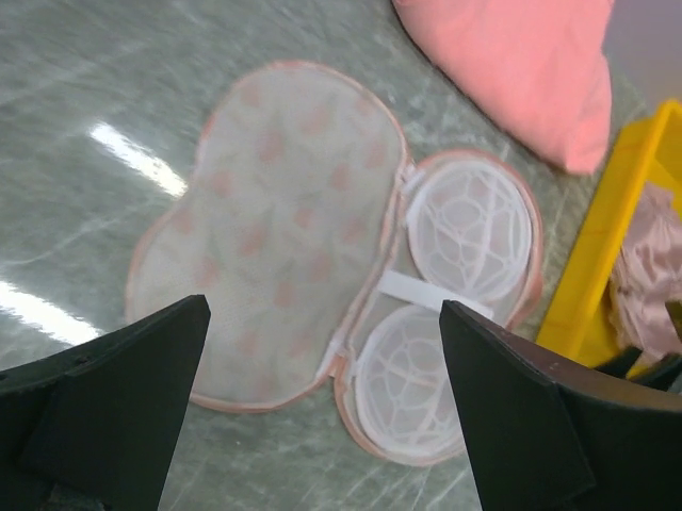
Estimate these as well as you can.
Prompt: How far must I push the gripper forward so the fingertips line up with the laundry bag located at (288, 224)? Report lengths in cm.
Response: 18.0 centimeters

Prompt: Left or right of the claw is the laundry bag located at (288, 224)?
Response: Left

